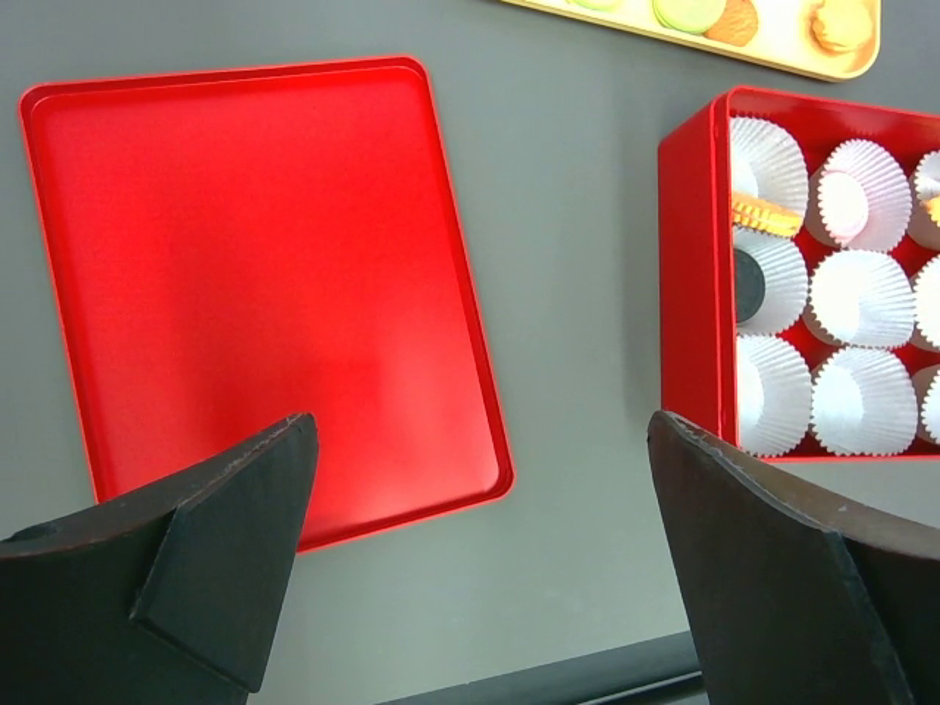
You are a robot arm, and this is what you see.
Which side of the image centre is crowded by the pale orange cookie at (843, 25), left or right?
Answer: right
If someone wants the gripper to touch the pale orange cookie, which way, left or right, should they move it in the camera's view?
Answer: right
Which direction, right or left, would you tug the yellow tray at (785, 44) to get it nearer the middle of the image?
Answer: left
